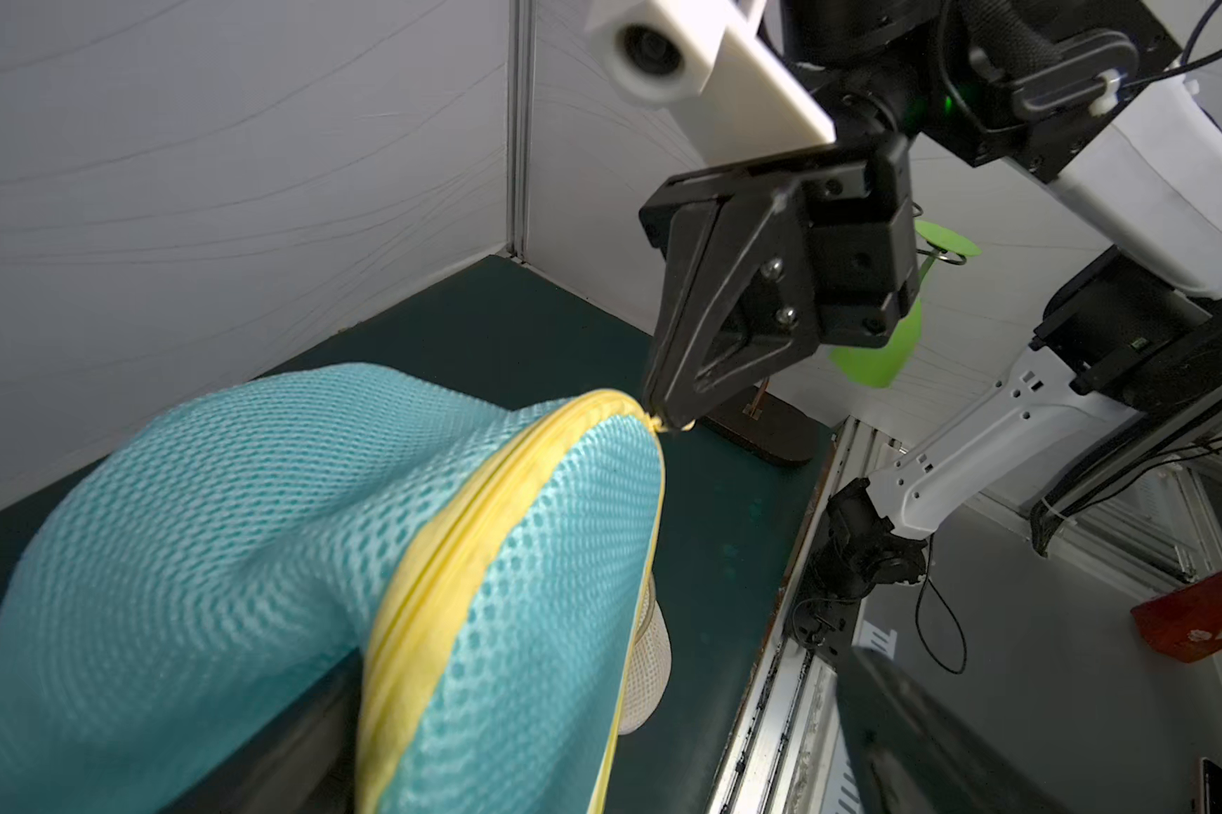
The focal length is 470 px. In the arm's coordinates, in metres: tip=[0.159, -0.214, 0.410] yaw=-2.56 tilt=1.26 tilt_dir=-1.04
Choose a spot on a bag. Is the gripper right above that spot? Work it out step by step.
Bag: pixel (255, 548)
Going straight down, the gripper lands: below the picture
Gap right in the picture ≈ -0.075 m
Gap up in the picture ≈ 0.017 m
Picture right, in the arm's axes = (cos(yaw), sin(yaw)) = (cos(-2.56), sin(-2.56)) = (-0.836, -0.549)
Picture up, in the arm's axes = (-sin(yaw), cos(yaw)) = (0.549, -0.836)
Move = gap right × picture right + gap up × picture up = -0.075 × (-0.836, -0.549) + 0.017 × (0.549, -0.836) = (0.072, 0.027) m
New position = tip + move = (0.159, -0.214) + (0.072, 0.027) = (0.231, -0.187) m
Length of the move = √(0.072² + 0.027²) = 0.077 m
Lined up (within 0.02 m)? 0.077 ≥ 0.02, so no
